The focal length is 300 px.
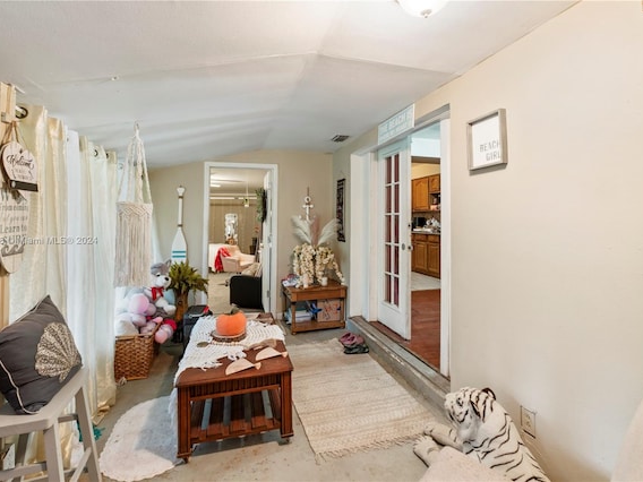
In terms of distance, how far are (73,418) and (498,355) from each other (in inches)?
83.7

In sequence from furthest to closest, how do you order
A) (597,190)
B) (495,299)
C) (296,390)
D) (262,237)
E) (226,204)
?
1. (226,204)
2. (262,237)
3. (296,390)
4. (495,299)
5. (597,190)

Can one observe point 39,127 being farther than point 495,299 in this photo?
No

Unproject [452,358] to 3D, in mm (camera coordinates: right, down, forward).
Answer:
(862, 775, 1988)

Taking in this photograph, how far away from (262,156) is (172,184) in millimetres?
1179

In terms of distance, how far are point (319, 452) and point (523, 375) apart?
1.14 m

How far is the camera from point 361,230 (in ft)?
11.6

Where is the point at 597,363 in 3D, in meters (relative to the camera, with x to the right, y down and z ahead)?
(1.08, 0.48, 1.20)

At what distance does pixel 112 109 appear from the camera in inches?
64.4

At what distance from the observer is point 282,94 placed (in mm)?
2121

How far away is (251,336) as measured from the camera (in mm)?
1979

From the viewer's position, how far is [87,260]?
5.82 ft

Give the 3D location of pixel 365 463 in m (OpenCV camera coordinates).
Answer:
(0.23, 1.18, 1.59)

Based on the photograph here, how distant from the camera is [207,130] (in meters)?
2.53

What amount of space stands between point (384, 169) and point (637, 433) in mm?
2803

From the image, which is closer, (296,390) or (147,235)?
(147,235)

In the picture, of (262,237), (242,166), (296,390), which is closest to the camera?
(296,390)

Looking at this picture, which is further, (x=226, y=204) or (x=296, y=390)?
(x=226, y=204)

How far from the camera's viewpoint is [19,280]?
124 centimetres

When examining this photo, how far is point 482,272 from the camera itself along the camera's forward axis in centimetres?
174

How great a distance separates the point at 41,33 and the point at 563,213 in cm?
209

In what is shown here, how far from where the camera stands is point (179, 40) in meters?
1.21

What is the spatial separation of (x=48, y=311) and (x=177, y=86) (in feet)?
4.13
